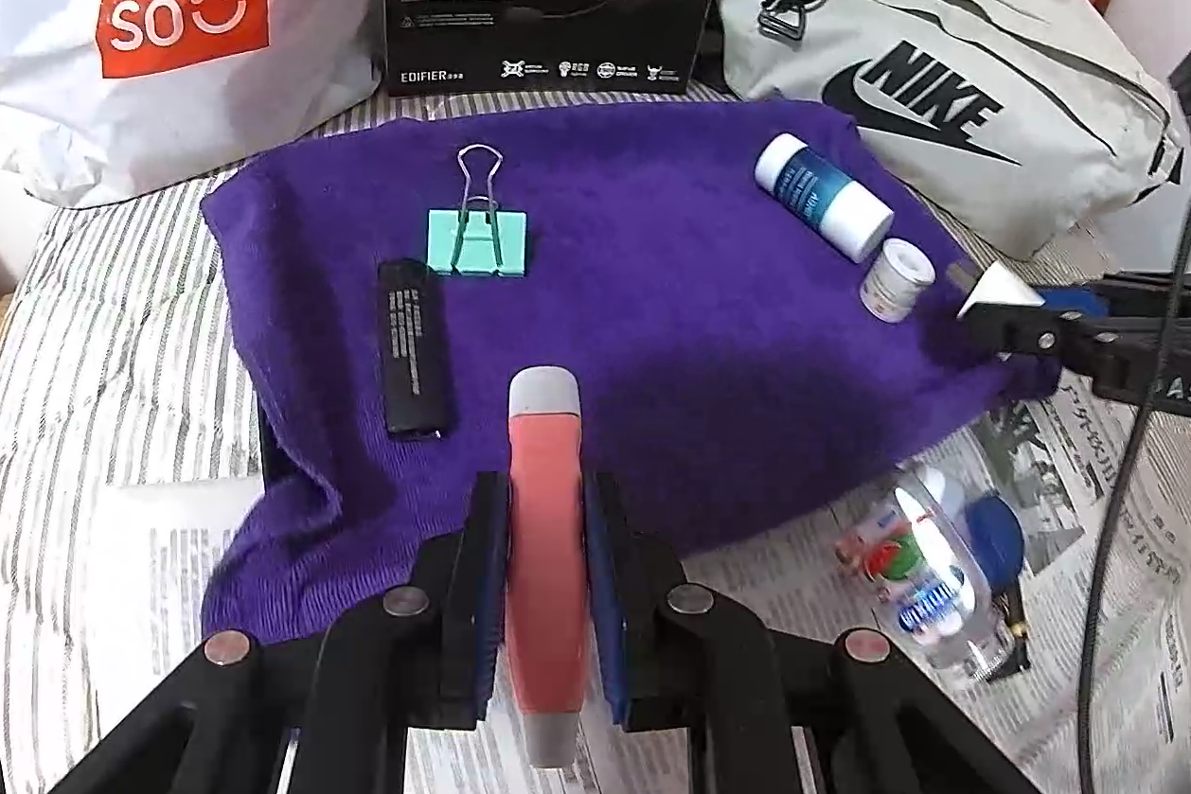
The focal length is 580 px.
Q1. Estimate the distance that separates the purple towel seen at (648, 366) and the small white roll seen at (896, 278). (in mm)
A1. approx. 133 mm

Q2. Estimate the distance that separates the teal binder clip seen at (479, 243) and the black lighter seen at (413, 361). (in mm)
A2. approx. 65 mm

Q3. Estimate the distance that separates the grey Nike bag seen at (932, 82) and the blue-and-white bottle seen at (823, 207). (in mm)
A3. approx. 143 mm

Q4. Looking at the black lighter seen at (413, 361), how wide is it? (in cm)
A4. approx. 2.4 cm

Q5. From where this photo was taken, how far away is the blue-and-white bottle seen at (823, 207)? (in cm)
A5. approx. 26.9 cm

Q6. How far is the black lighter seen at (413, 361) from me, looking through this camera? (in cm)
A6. approx. 20.1 cm

